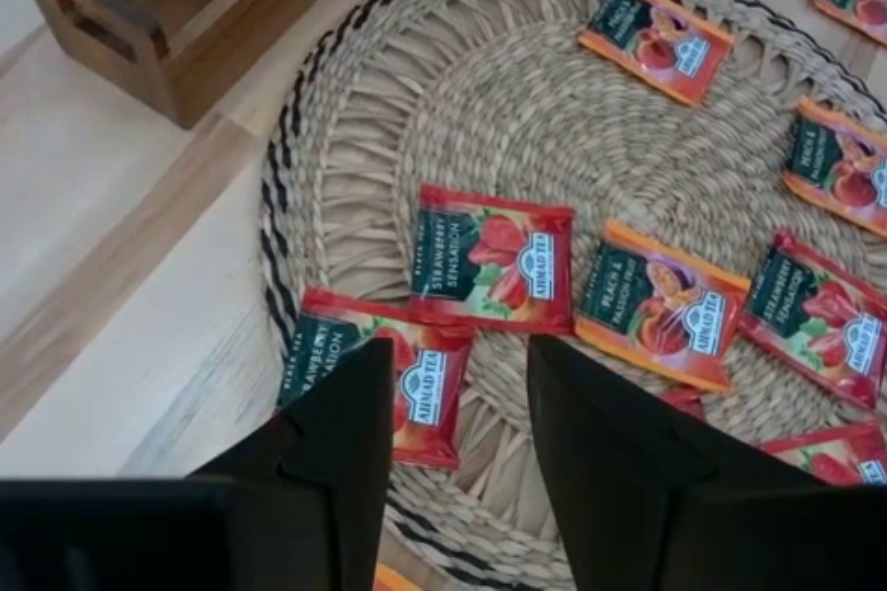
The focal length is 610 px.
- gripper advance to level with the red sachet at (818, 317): 17.0 centimeters.
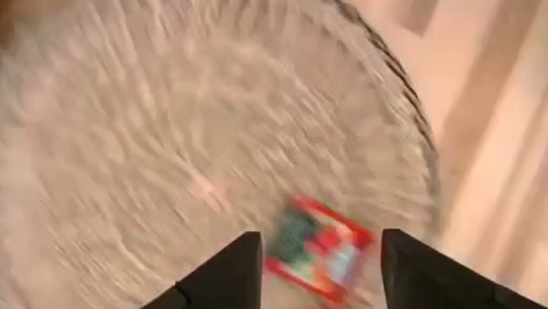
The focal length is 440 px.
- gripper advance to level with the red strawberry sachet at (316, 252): 21.0 centimeters.
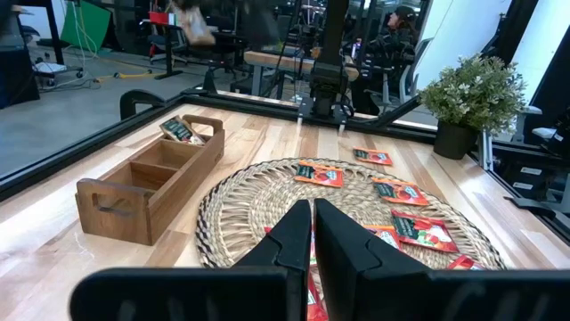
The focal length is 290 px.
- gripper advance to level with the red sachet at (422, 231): 26.1 centimeters.
